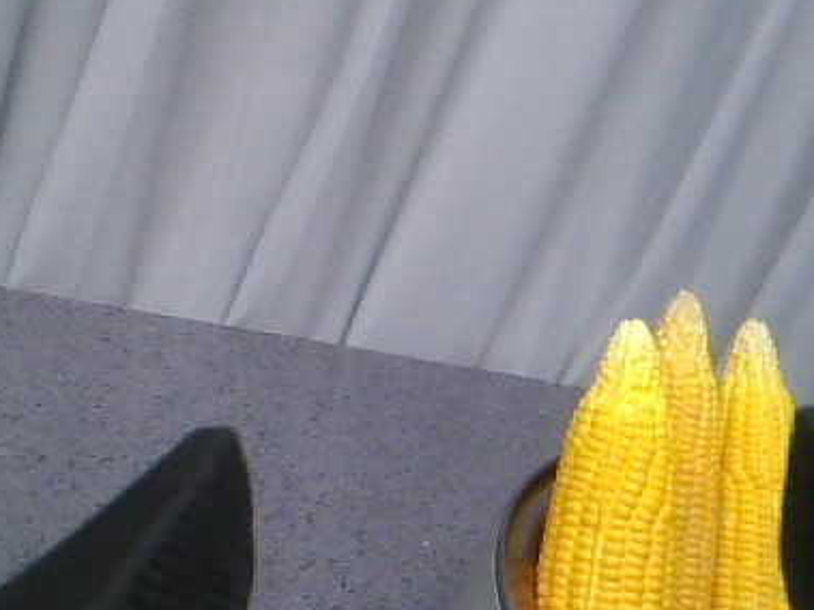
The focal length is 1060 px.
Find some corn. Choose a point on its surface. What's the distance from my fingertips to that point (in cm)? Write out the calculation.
Where the fingertips would meet: pixel (516, 488), depth ≈ 12.0 cm
Corn: pixel (608, 529), depth ≈ 36.0 cm
Forward = object depth - fingertip depth = 36.0 - 12.0 = 24.0 cm
Right of the fingertips ≈ 3.2 cm
Down from the fingertips ≈ 7.4 cm
Total distance = sqrt(forward^2 + right^2 + down^2) = sqrt(24.0^2 + 3.2^2 + 7.4^2) = 25.3 cm
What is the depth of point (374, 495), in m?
0.599
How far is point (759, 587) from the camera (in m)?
0.418
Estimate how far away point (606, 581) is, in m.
0.355
